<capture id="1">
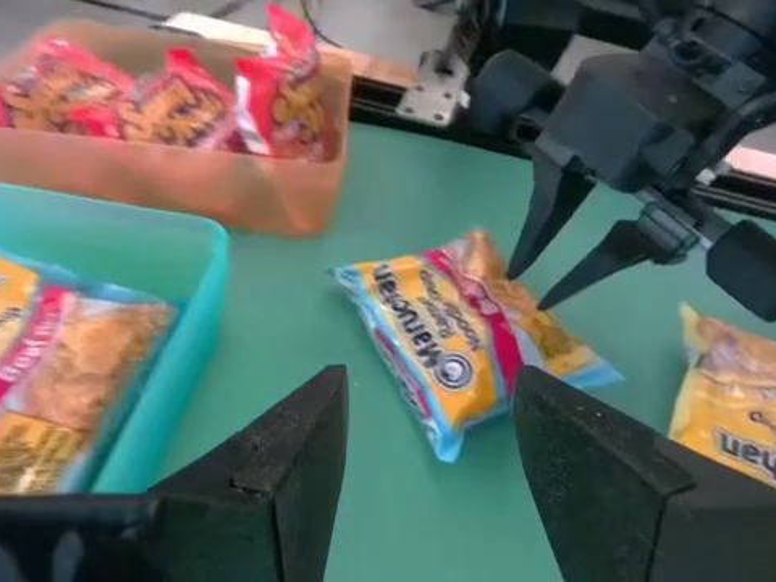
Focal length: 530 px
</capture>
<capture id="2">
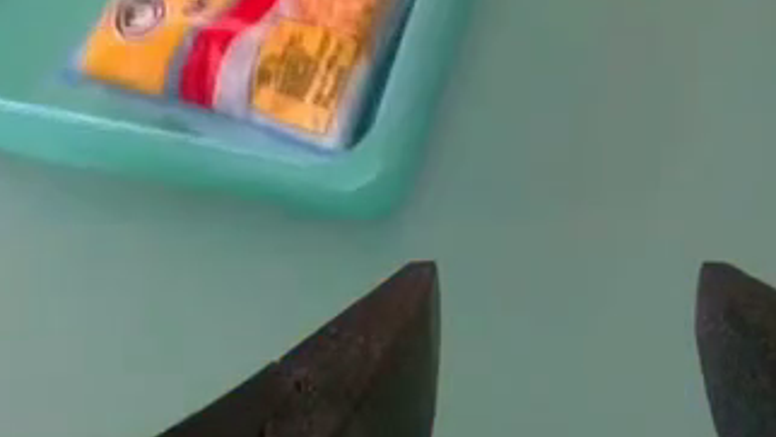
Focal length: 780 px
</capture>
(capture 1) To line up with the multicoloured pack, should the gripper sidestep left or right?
left

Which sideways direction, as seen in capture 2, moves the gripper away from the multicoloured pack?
right

